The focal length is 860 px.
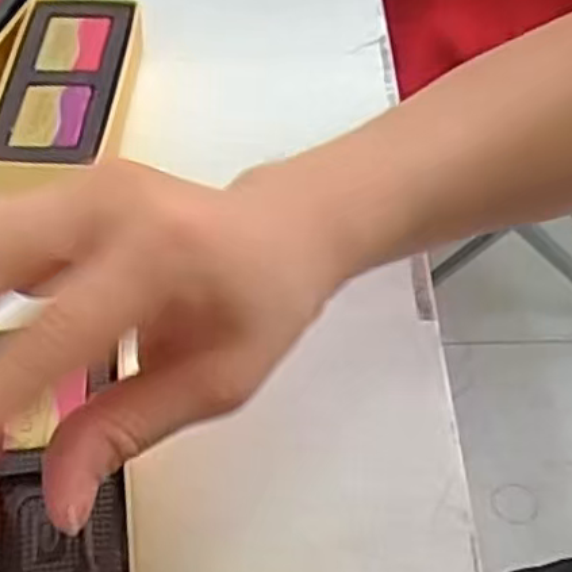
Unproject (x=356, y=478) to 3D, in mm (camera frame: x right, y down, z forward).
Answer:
(25, 71, 325)

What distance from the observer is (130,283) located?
18.8 centimetres

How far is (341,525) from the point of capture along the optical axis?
0.31m

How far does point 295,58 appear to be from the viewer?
17.42 inches

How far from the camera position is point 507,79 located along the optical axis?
333mm

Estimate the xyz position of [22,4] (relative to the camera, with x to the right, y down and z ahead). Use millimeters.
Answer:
(-135, -144, 430)

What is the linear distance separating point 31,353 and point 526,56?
0.787ft

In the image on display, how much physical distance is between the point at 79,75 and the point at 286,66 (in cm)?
10.6

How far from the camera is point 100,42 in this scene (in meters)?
0.41

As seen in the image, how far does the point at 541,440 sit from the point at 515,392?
2.82 inches

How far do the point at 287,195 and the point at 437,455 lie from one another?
12.9 cm

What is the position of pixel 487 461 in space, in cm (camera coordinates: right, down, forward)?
(24.5, 21.8, 110.8)

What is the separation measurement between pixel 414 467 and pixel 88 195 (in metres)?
0.18

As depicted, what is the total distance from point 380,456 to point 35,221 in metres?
0.18

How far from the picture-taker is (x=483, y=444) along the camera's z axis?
44.19 inches

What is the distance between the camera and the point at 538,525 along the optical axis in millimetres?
1074

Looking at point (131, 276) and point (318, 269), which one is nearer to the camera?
point (131, 276)

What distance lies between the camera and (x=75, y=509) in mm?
197

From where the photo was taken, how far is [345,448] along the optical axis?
330 mm
